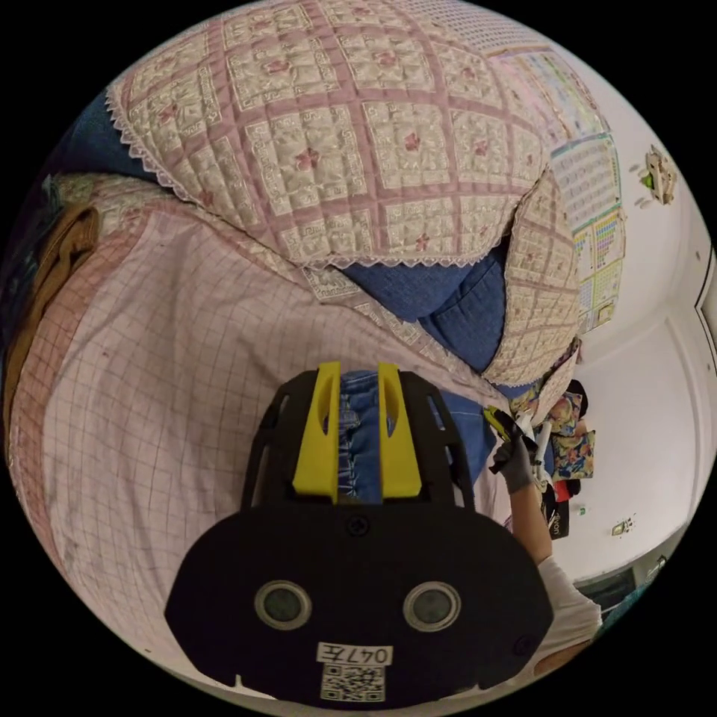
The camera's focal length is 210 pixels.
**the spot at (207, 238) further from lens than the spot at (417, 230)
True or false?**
False

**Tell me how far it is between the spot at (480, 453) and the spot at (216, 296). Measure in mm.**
Approximately 1105 millimeters.

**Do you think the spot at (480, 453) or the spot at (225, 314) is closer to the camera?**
That's the spot at (225, 314).

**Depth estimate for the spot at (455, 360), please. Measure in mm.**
Somewhere near 1085 millimeters.

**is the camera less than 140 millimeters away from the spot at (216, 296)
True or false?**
False

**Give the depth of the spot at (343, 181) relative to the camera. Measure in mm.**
It's 357 millimeters away.

